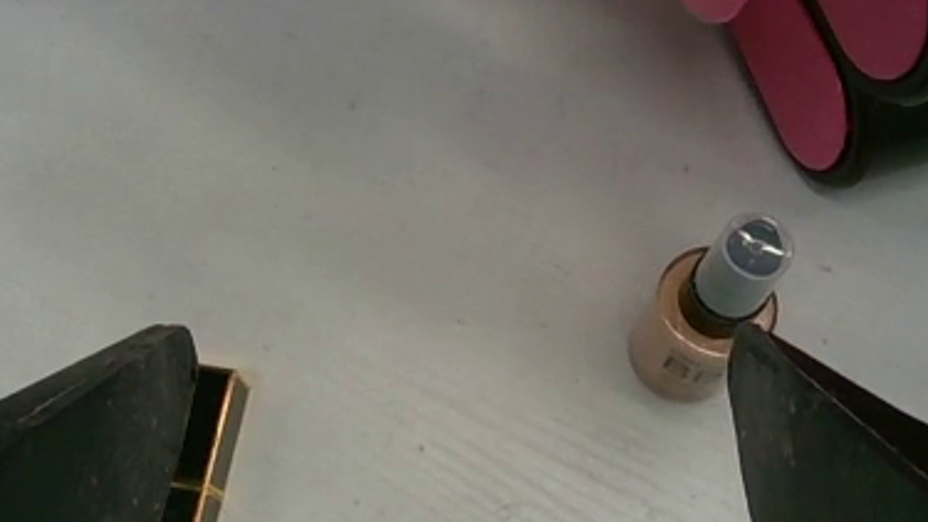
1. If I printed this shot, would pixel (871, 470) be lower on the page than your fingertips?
yep
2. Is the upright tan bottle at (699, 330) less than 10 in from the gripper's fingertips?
yep
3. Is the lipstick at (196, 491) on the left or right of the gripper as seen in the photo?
left
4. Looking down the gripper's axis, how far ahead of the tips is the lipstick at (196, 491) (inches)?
1.7
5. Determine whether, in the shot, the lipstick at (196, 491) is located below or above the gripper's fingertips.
below
